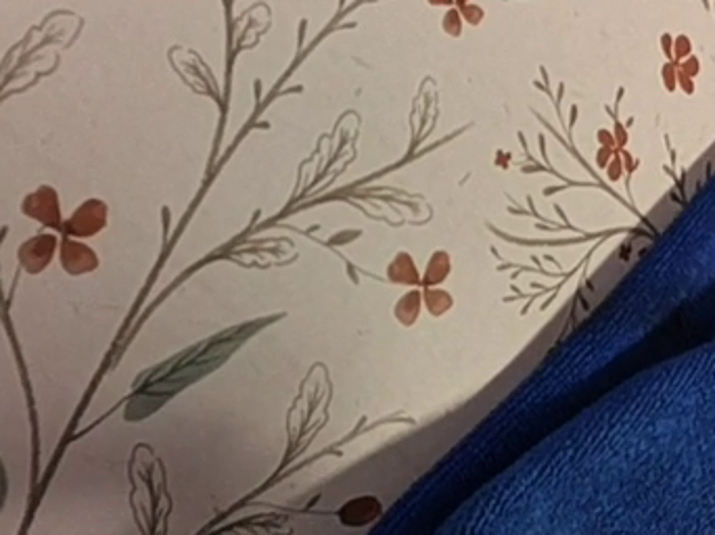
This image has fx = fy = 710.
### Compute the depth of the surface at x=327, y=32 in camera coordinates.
It's roughly 11.9 cm from the lens.

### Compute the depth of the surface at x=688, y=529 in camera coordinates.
It's roughly 13.4 cm from the lens.

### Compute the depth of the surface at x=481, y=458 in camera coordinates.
It's roughly 12.8 cm from the lens.

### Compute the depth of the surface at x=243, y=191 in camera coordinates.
It's roughly 11.3 cm from the lens.

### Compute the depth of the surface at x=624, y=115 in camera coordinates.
It's roughly 15.1 cm from the lens.

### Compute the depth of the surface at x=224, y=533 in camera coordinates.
It's roughly 11.1 cm from the lens.

